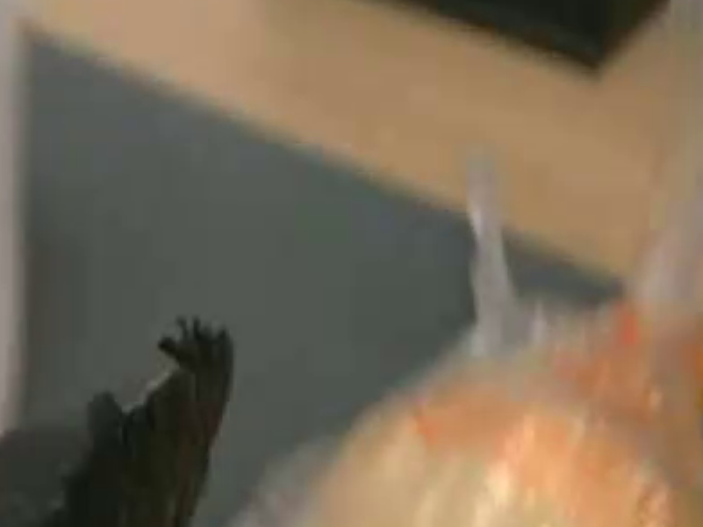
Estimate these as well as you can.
distance from pixel (121, 99) to pixel (257, 284) (centimetres)? -> 10.6 cm
Report the depth value at pixel (305, 438). Measure in centimetres. -> 20.3 cm
Tell me the distance from the camera to pixel (400, 307). Measure in centimetres. -> 24.1 cm
Guess how far pixel (320, 162) is from the lens. Measure in centimetres. -> 30.0 cm
In this picture, how far from the camera is pixel (418, 449) (centimetres)? -> 13.0 cm
How far away from the viewer does pixel (660, 51) sit (centimetres)? -> 39.9 cm
For this image, determine the depth of pixel (121, 99). Measure in centimetres. -> 32.7 cm
Estimate depth: pixel (257, 284). Measure in centimetres. -> 24.8 cm
